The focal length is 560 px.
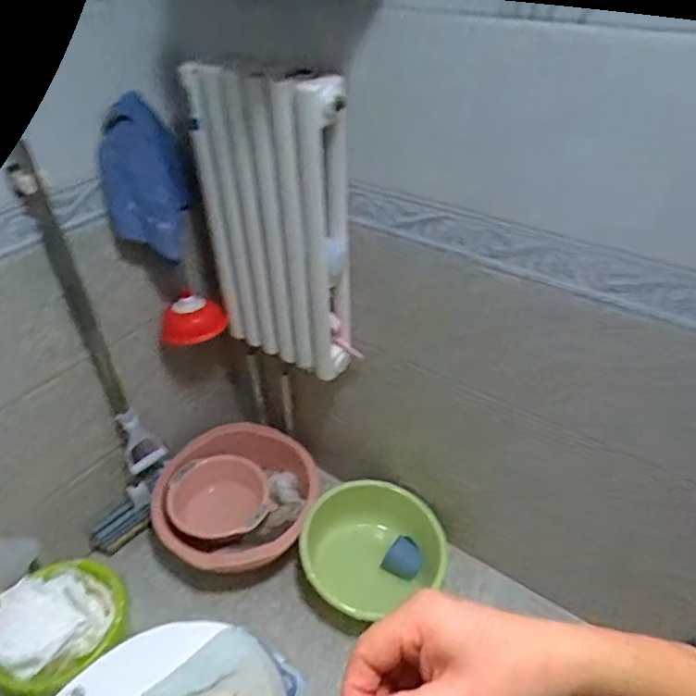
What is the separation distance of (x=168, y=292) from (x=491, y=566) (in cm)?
99.7

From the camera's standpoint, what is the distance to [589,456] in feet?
3.216

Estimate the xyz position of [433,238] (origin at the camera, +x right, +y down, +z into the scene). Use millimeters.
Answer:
(129, -166, 843)

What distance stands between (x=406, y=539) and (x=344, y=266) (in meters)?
0.734

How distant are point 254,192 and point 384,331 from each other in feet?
1.245

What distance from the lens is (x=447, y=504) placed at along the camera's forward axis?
132.3 centimetres

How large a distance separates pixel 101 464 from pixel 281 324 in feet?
1.757

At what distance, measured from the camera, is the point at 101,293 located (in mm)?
1148

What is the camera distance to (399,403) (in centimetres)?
118.9

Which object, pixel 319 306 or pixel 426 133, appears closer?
pixel 426 133

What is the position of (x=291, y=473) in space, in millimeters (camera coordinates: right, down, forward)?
(-147, 325, 1446)

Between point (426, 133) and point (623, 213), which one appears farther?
point (426, 133)

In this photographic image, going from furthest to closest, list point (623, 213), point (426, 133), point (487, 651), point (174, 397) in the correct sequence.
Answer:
point (174, 397)
point (426, 133)
point (623, 213)
point (487, 651)

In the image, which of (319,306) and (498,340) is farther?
(319,306)

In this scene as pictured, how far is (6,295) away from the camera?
1.027 m

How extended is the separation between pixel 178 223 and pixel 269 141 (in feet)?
0.941

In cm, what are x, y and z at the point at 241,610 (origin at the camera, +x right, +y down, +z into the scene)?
(-25.1, 61.5, 131.0)

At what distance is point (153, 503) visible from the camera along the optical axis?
4.544ft

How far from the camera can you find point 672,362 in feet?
2.563

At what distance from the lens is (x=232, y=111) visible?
1.013 m

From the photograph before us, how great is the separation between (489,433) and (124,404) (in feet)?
2.659

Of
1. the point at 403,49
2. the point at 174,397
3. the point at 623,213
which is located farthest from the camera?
the point at 174,397

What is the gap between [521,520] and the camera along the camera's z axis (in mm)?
1219
